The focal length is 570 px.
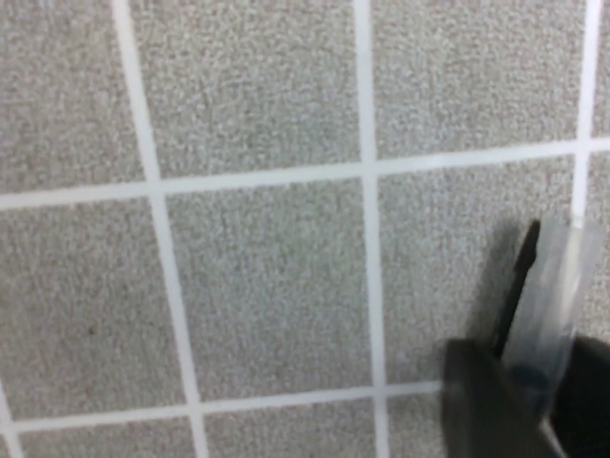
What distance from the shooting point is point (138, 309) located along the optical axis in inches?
4.51

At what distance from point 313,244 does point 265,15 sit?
0.04m

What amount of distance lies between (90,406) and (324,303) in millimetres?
54

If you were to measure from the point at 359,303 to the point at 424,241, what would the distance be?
18 millimetres

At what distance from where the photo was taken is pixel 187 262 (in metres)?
0.11

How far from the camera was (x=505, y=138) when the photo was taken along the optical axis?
0.11 m

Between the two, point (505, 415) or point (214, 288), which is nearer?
point (505, 415)

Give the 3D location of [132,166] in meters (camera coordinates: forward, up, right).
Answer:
(0.106, 0.013, -0.031)

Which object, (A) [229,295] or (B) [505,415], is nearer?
(B) [505,415]

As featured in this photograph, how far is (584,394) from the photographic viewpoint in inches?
4.22

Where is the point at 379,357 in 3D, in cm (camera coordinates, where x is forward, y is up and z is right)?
(12.0, -2.5, 1.6)

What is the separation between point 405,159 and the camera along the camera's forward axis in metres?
0.11

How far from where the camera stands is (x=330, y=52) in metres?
0.10

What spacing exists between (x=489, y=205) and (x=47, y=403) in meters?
0.10

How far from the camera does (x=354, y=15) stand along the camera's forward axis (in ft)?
0.33

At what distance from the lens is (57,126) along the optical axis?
10.3 cm

